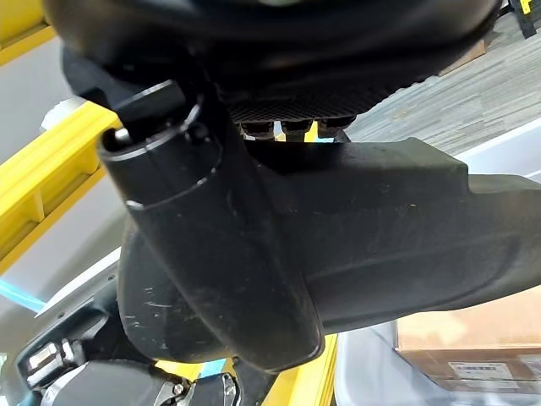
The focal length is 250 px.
From the look of it, the spot at (94, 330) is fifteen centimetres from the camera.
Relative to the camera, the spot at (124, 164) sits at a depth of five centimetres.
Of the two, the spot at (131, 172) and the spot at (84, 353), the farther is the spot at (84, 353).
From the viewpoint of this photo, the spot at (255, 179) is seven centimetres away.
A straight line from the spot at (124, 164) to the spot at (84, 353) would be fifteen centimetres long.
